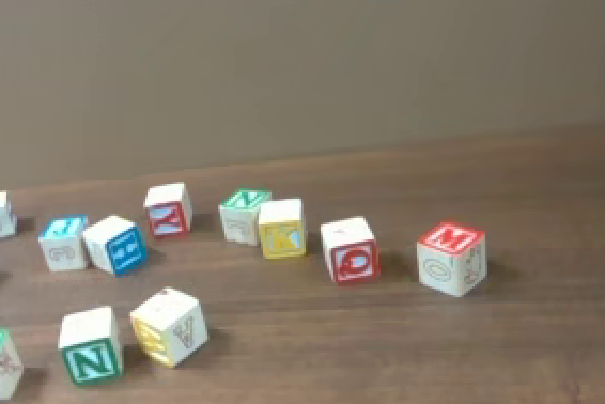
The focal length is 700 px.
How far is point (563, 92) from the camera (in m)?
0.57
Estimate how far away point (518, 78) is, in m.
0.57
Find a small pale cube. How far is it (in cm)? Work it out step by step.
Position in the image: (90, 345)
Edge pixels: (83, 312), (96, 382)
Size in the image = √((96 − 83)² + (382 − 312)²) = 71 px
True size ≈ 4.0 cm
Distance = focal length × true size / size in the image = 700 × 4.0 / 71 = 39.4 cm
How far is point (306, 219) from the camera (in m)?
0.52
